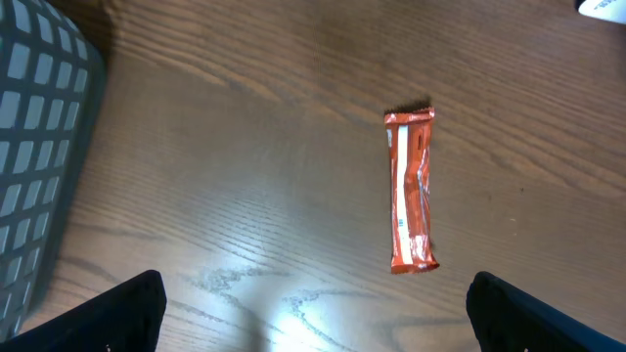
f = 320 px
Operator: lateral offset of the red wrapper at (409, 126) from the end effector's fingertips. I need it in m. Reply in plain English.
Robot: Estimate: 0.101 m to the right.
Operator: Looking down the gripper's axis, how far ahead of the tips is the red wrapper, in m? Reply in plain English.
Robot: I'd say 0.260 m.
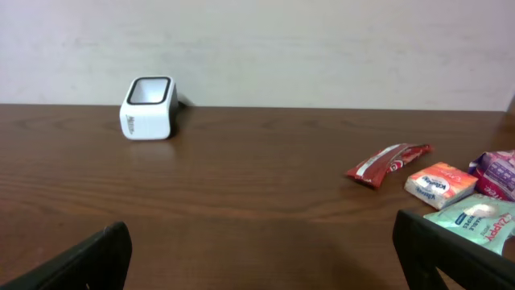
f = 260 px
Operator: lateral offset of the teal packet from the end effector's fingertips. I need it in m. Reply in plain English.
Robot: Estimate: 0.236 m to the right.
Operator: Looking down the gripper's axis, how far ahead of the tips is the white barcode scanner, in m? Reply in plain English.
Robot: I'd say 0.383 m.
